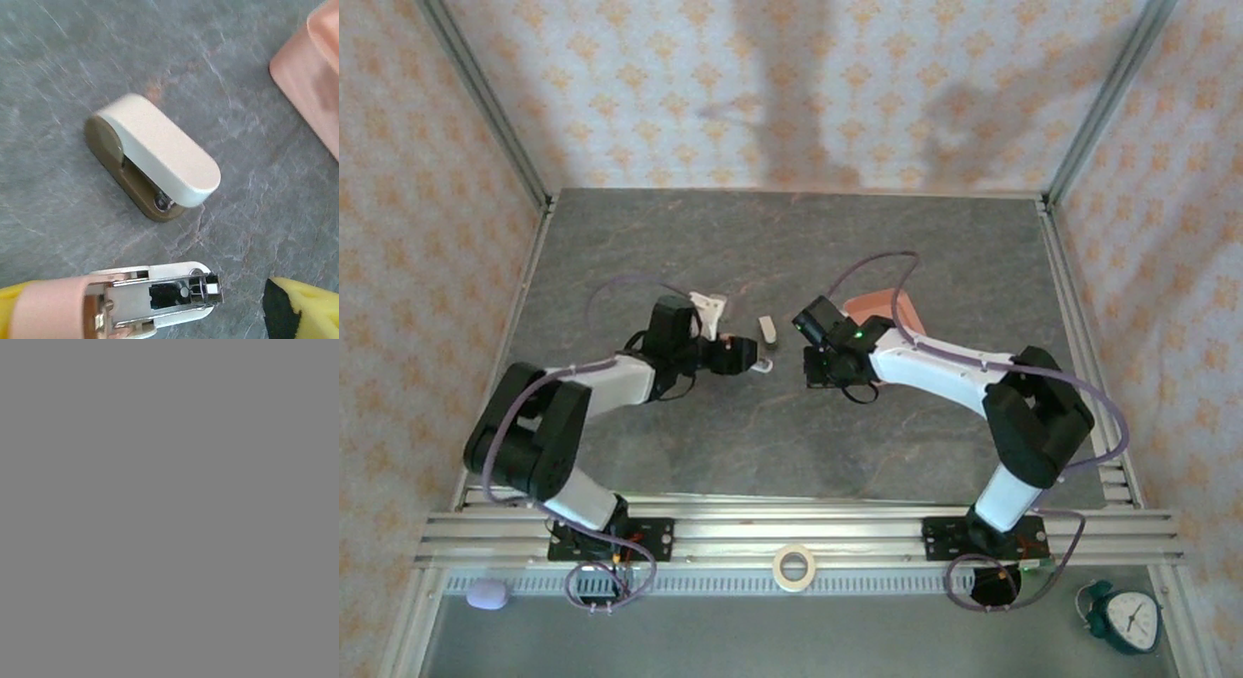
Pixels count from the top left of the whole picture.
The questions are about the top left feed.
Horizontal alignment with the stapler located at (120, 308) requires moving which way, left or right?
left

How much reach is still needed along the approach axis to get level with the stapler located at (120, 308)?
15 millimeters

